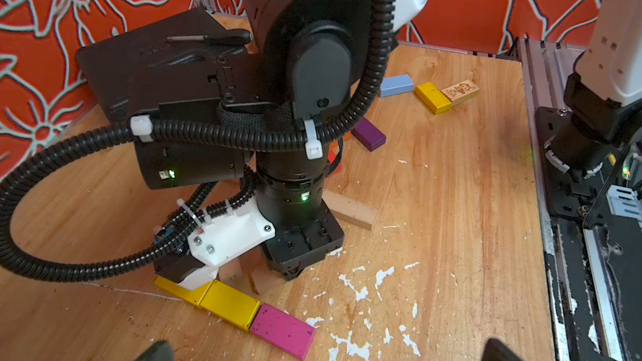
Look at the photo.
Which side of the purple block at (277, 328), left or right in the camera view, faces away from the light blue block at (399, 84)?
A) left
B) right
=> A) left
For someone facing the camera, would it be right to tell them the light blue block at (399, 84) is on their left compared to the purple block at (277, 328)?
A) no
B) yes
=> B) yes
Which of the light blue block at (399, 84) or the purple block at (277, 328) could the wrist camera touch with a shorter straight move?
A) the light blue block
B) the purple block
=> B) the purple block
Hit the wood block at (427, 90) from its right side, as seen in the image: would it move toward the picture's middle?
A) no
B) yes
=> B) yes
